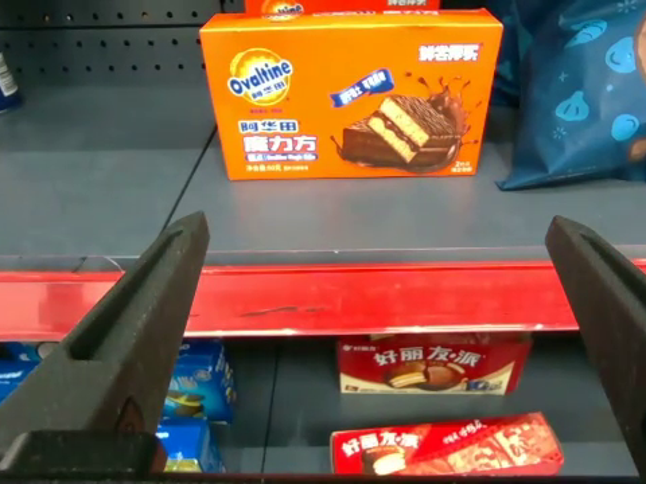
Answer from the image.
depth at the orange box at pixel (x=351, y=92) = 27.6cm
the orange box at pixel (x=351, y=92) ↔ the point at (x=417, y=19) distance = 5.7cm
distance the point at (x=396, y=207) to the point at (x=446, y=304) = 7.1cm
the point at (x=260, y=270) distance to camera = 24.7cm
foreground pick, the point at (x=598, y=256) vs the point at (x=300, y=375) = the point at (x=598, y=256)
